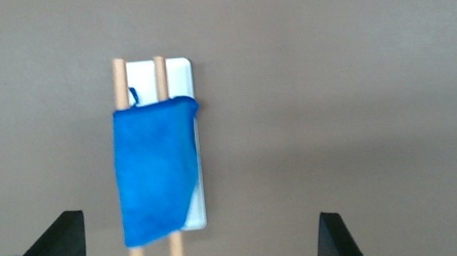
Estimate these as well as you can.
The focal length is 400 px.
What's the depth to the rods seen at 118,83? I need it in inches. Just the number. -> 16.9
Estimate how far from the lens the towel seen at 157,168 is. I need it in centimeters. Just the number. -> 44.5
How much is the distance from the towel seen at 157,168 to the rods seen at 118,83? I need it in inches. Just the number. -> 4.1
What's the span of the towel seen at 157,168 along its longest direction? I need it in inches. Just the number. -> 5.9
